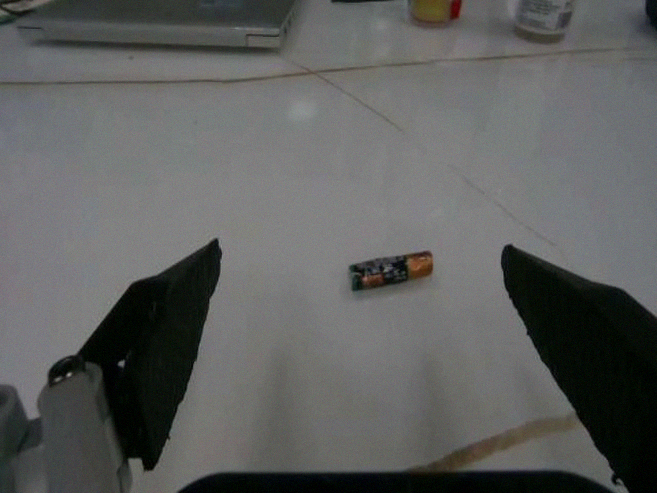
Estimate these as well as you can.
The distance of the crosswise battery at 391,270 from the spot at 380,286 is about 0.008 metres.
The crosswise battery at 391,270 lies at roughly 0.172 metres from the camera.
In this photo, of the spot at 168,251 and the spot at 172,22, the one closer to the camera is the spot at 168,251.
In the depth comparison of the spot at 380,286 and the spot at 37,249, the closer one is the spot at 380,286.
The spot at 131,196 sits 0.228 metres from the camera.
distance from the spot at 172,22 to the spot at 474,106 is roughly 0.329 metres
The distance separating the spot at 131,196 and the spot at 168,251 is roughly 0.059 metres.
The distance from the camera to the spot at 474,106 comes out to 0.289 metres.
